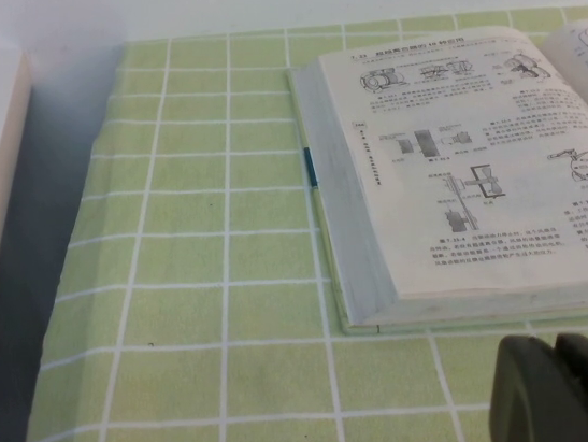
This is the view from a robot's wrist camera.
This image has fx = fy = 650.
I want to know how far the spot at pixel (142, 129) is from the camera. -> ~46.2 centimetres
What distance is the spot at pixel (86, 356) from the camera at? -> ~30.8 centimetres
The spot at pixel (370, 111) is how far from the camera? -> ~45.5 centimetres
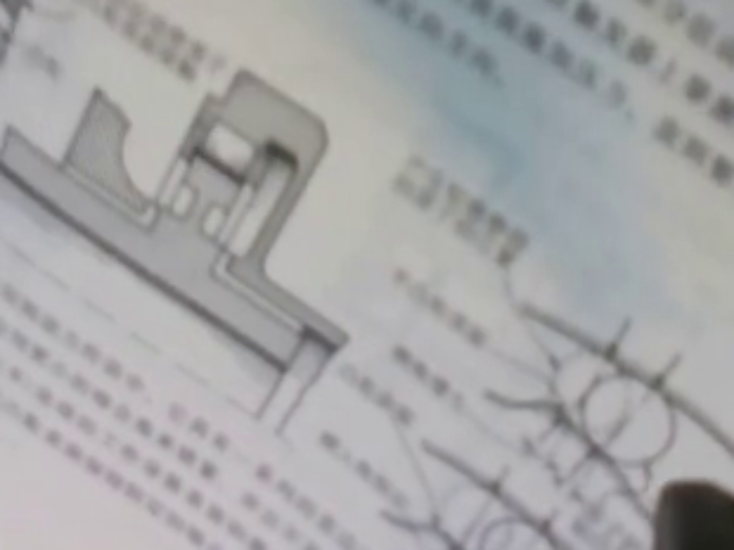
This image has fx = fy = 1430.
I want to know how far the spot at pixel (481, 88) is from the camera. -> ~14.9 centimetres
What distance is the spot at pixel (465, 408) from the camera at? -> ~16.5 centimetres
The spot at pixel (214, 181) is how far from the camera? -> ~16.9 centimetres
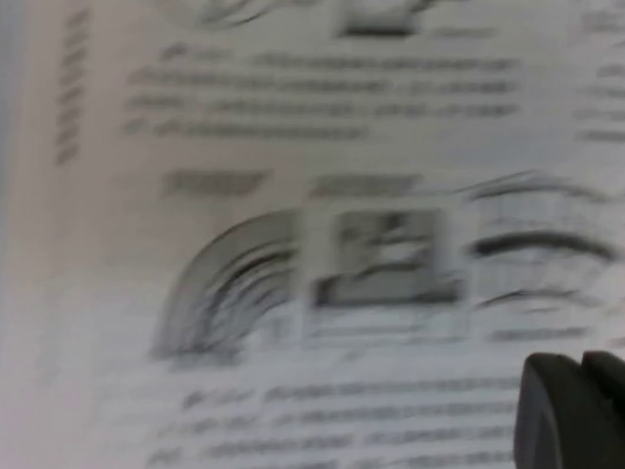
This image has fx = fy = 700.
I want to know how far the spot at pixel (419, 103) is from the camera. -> ~18.3 centimetres
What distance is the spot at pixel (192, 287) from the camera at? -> ~16.8 centimetres
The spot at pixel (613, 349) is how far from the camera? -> ~18.9 centimetres
